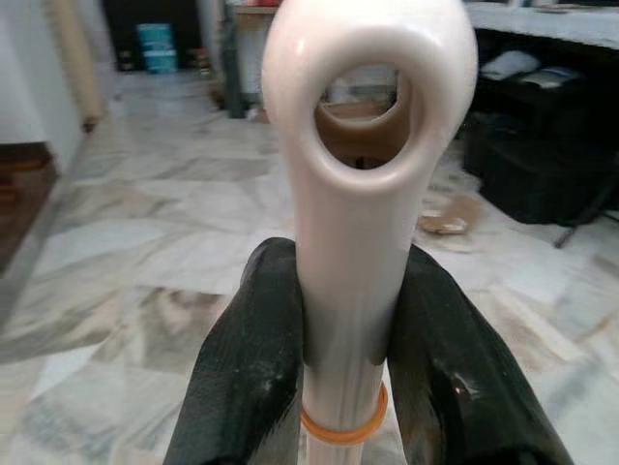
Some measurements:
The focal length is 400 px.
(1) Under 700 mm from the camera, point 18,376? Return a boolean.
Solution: false
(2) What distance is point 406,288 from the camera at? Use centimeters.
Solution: 7.9 cm
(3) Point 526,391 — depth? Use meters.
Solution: 0.063 m
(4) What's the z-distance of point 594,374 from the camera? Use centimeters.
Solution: 98.5 cm
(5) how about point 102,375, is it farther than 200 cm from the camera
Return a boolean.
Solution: false
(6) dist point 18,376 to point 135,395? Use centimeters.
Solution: 30.0 cm
